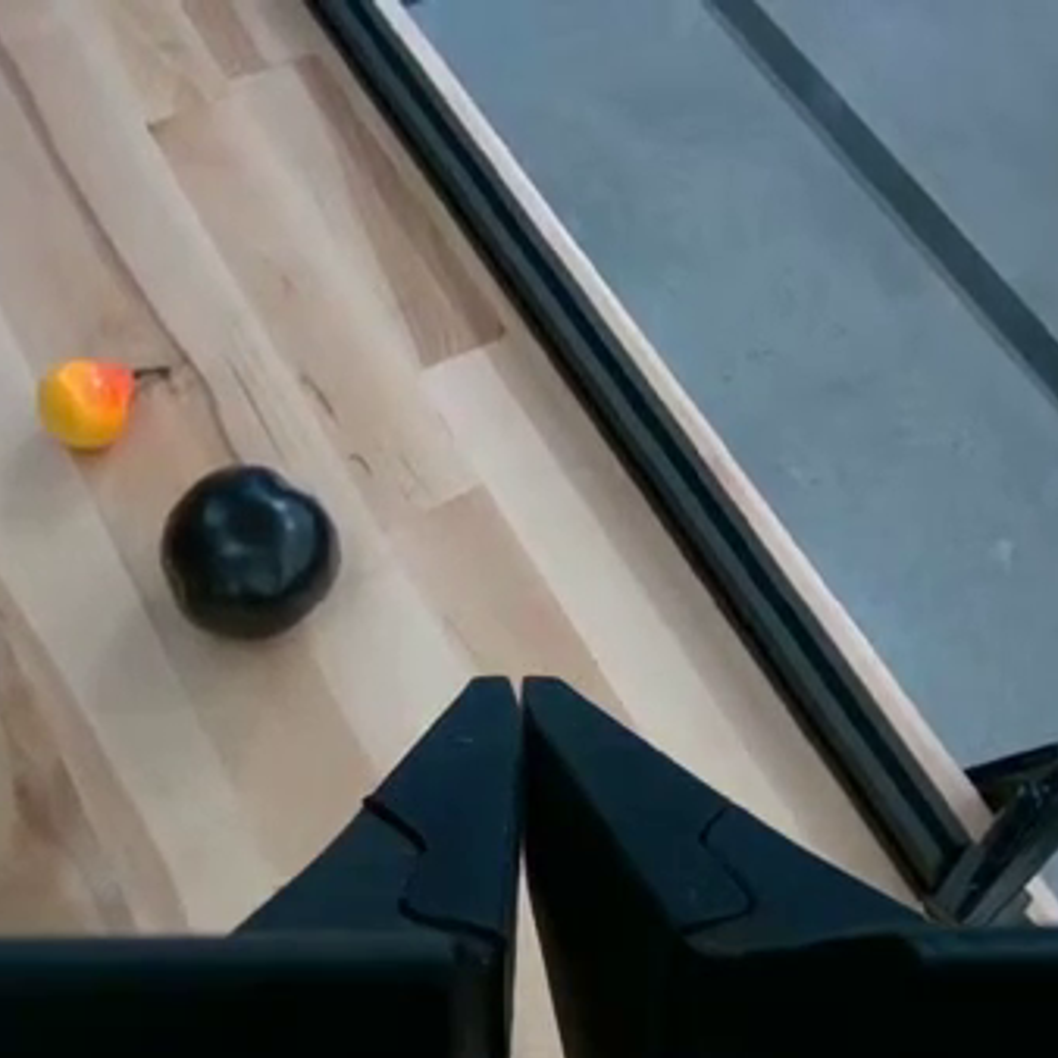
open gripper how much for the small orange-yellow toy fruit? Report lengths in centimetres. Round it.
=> 3
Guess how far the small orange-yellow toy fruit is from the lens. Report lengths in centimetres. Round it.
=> 36
